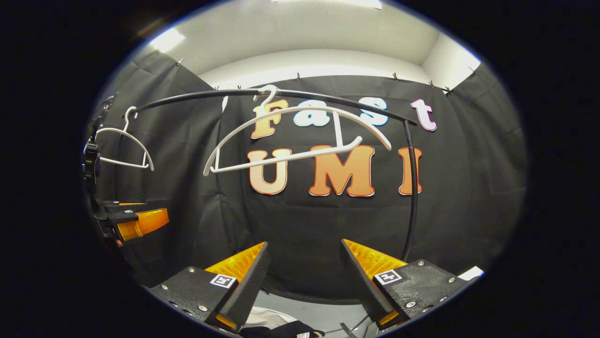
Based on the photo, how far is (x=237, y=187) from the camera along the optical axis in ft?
3.439

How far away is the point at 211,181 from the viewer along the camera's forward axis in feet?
3.168

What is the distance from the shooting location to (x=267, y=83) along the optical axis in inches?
42.09

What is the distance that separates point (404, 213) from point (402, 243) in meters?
0.228

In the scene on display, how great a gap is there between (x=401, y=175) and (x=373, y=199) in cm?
22.9

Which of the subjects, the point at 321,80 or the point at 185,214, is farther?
the point at 321,80

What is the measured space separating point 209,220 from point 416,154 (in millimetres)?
1477

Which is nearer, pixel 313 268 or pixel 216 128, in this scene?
pixel 313 268

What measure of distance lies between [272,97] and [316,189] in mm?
672

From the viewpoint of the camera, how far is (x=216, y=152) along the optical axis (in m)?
0.321

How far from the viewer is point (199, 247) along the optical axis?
2.476ft

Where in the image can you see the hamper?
[260, 318]

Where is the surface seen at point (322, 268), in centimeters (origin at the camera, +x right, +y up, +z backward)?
(13.8, -73.3, -81.3)

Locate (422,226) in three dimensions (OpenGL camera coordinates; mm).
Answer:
(745, -376, -645)

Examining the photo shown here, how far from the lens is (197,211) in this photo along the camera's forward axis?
835 millimetres

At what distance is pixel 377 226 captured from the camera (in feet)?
2.408

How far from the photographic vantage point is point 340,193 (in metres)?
0.809

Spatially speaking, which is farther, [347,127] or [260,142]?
[260,142]

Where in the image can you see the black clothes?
(281, 331)
